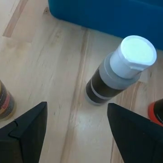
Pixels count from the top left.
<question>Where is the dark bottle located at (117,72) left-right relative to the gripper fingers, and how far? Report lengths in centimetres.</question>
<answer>3.1 cm right</answer>
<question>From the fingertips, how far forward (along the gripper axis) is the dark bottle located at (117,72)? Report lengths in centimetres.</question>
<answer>about 1.2 cm</answer>
